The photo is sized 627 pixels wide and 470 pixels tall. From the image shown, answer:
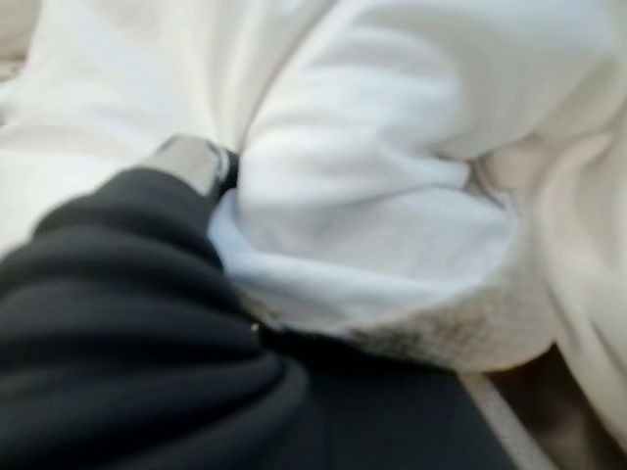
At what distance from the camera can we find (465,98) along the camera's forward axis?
89mm

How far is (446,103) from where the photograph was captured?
0.288 ft

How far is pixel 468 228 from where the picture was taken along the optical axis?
8.4 centimetres

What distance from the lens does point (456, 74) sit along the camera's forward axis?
87 millimetres

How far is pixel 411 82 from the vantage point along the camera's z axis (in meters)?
0.087

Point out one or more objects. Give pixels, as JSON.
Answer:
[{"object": "duvet", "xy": [363, 225]}]
